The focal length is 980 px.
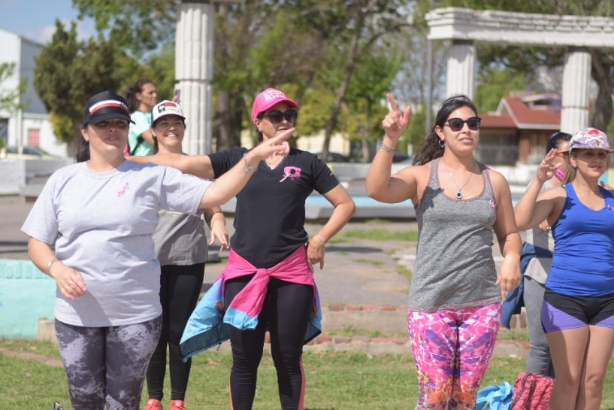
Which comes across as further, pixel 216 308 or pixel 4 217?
pixel 4 217

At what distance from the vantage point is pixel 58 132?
5776 cm

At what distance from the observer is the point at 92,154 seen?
4.51 meters

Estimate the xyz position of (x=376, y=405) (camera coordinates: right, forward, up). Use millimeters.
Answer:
(505, 7077, -1451)

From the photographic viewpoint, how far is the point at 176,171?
4.65m

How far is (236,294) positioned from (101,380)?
115cm

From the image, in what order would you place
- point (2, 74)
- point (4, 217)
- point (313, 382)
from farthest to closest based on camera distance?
point (2, 74), point (4, 217), point (313, 382)

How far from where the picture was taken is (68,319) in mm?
4439

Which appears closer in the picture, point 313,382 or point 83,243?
point 83,243

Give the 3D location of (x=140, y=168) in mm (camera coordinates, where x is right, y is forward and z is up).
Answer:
(-774, 4550, 172)

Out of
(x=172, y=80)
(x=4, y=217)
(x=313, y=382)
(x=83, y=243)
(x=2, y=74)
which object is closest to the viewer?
(x=83, y=243)

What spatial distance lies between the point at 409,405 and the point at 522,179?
117 ft

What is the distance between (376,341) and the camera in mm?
9001

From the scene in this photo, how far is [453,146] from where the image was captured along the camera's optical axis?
16.2ft

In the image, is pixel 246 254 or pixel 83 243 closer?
pixel 83 243

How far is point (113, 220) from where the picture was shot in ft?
14.4

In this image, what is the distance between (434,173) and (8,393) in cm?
386

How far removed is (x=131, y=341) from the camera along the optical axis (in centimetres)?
445

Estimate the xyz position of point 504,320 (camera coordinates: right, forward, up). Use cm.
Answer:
(127, 635, -75)

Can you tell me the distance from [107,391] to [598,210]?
2.89 metres

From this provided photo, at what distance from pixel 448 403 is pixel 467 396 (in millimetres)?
138

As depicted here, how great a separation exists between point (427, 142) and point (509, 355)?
417cm

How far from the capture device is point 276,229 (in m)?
5.42
